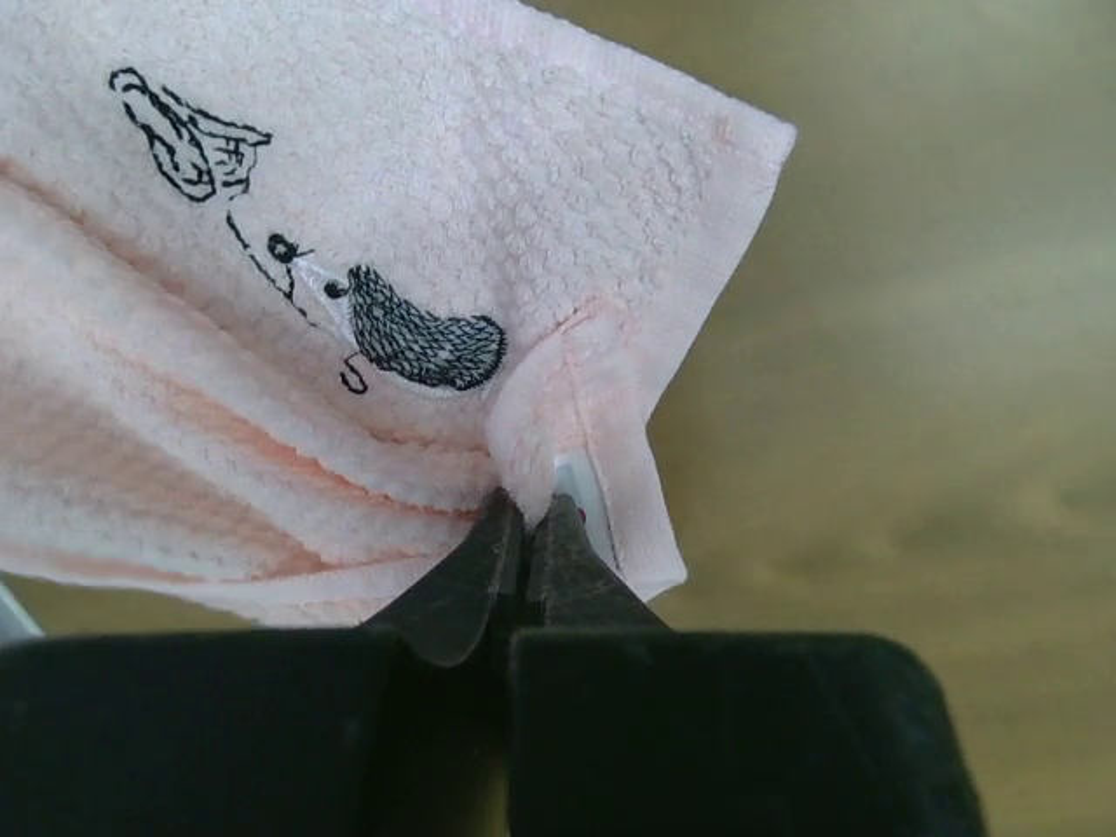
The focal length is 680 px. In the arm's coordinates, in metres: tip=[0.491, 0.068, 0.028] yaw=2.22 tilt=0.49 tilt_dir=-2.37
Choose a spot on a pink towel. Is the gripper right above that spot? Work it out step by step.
Pink towel: pixel (262, 262)
Where the gripper would land: (537, 496)
Error right in the image ≈ -0.051 m
Error up in the image ≈ 0.052 m
Image right, in the arm's axes = (cos(yaw), sin(yaw)) = (cos(2.22), sin(2.22)) = (-0.605, 0.797)
Image up, in the arm's axes = (-sin(yaw), cos(yaw)) = (-0.797, -0.605)
Move = error right * image right + error up * image up = -0.051 * (-0.605, 0.797) + 0.052 * (-0.797, -0.605) = (-0.011, -0.072) m
New position = tip + move = (0.491, 0.068) + (-0.011, -0.072) = (0.480, -0.004) m
Distance to move = sqrt((-0.011)^2 + (-0.072)^2) = 0.073 m
Lined up (within 0.02 m)? 0.073 >= 0.02, so no
